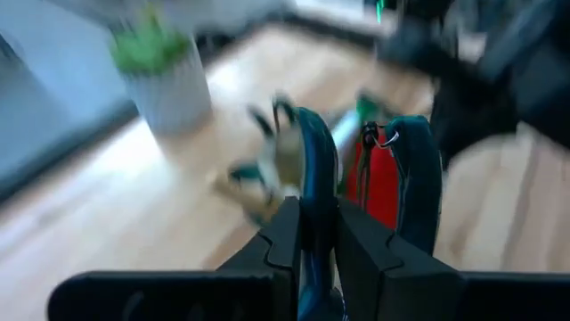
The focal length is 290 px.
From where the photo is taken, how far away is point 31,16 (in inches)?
111.52

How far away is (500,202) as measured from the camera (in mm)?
416

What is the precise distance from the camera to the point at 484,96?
0.236m

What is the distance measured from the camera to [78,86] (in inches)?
83.23

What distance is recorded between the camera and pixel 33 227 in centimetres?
41.9

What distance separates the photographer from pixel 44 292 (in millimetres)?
362

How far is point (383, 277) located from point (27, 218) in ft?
1.825

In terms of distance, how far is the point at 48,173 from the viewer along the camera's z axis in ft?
1.578

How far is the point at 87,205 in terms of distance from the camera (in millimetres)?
440

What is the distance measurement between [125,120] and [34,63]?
2.581m

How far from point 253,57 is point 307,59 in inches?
5.06

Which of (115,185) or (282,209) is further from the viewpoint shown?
(115,185)

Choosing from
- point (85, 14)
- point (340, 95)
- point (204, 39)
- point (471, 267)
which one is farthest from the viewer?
point (85, 14)

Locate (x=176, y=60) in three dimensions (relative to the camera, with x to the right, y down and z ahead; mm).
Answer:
(-171, -160, 446)

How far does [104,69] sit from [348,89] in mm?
2350

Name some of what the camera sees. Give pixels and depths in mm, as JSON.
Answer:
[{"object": "pruners", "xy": [313, 234], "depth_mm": 95}]

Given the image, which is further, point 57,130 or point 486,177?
point 57,130

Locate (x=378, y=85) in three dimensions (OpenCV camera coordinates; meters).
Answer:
(0.192, -0.163, 0.601)
